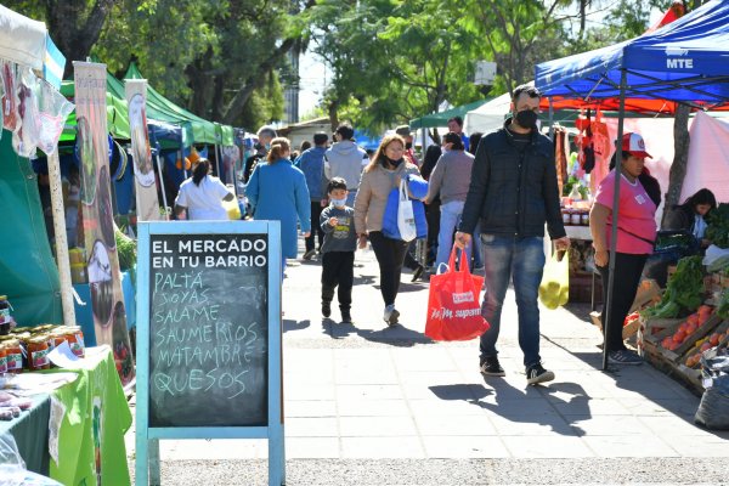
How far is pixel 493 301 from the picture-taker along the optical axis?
783 centimetres

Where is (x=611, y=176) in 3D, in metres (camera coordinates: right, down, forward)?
(1.84, -0.49, 8.18)

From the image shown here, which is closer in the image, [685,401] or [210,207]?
[685,401]

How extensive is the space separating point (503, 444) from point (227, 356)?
1.97 metres

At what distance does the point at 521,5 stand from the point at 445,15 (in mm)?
6459

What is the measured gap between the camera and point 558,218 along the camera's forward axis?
25.3 ft

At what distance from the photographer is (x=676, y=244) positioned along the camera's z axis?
379 inches

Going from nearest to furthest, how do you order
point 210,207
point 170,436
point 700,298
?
point 170,436 → point 700,298 → point 210,207

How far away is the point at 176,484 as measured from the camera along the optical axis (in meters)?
5.50

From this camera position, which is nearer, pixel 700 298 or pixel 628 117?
pixel 700 298

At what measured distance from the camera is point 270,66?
40.6 meters

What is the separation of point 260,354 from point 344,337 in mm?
4704

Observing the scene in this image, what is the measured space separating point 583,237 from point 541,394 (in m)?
4.08

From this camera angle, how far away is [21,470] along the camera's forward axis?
10.8 ft

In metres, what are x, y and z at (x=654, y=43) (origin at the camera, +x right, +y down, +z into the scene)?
(1.94, -1.34, 7.34)

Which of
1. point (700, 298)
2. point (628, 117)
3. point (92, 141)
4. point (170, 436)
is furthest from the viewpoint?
point (628, 117)

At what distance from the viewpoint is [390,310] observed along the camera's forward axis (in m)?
10.2

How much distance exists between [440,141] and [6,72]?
55.6ft

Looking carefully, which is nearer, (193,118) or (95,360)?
(95,360)

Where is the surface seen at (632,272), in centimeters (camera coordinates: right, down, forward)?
(204, 23, 837)

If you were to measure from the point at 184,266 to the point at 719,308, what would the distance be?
13.6 ft

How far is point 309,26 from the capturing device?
125 feet

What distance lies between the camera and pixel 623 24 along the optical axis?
828 inches
